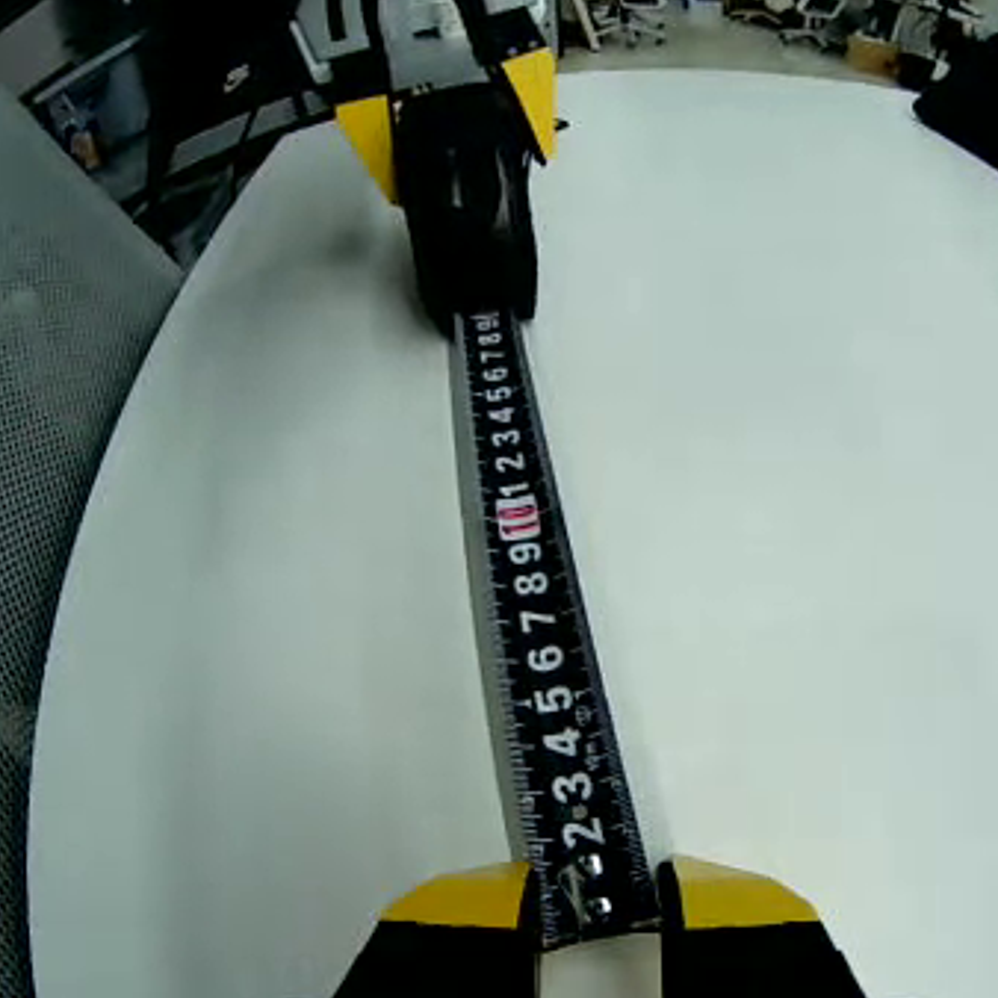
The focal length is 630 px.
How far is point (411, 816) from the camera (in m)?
0.135
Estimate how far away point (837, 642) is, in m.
0.153
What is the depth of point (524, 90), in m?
0.189
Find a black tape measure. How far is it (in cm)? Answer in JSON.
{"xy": [580, 834], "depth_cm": 11.7}
